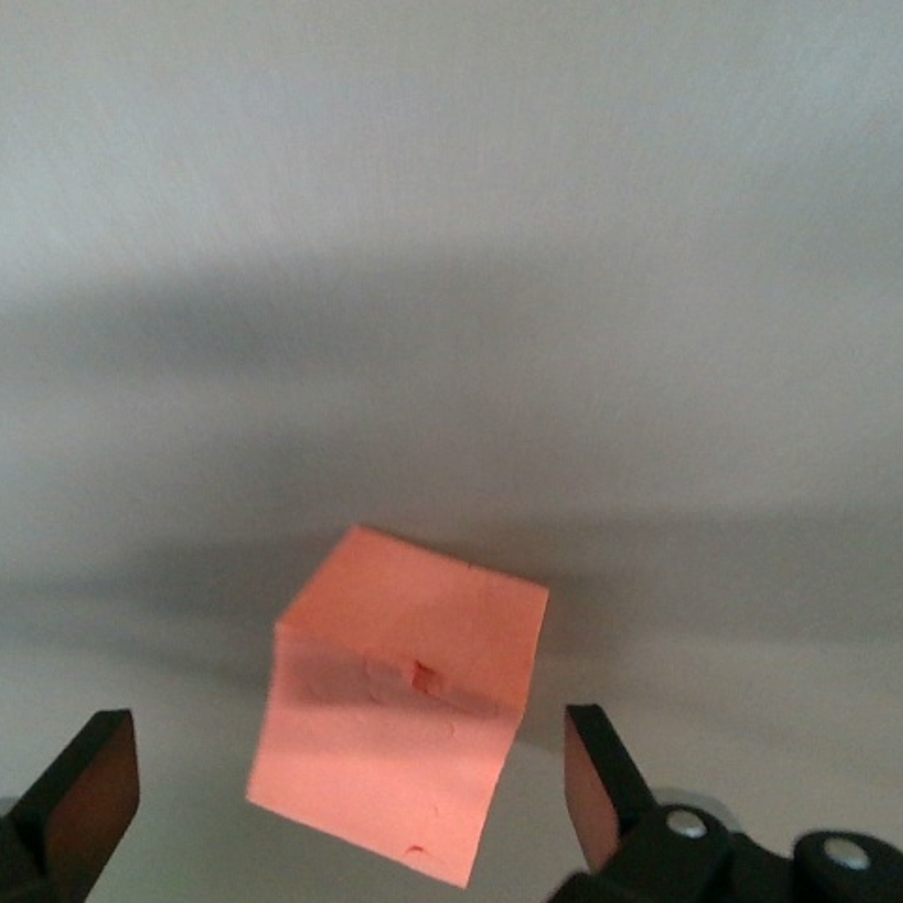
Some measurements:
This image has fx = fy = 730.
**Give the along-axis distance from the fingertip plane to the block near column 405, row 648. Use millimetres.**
About 18 mm.

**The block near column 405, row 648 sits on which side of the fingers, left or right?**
Right.

